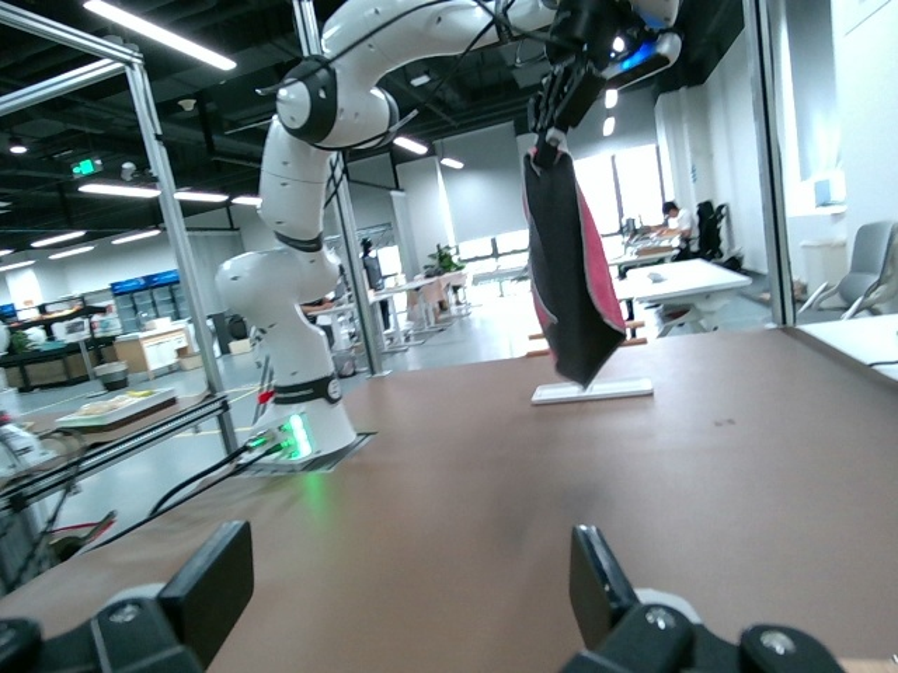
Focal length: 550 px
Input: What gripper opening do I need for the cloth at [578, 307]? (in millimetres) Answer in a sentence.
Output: The estimated width of the cloth at [578, 307] is 93mm.
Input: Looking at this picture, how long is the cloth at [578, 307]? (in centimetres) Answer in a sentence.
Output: The true length of the cloth at [578, 307], not its pixel size, is 27.2cm.
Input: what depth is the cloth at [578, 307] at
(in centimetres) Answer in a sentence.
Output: The camera is separated from the cloth at [578, 307] by 68.1cm.
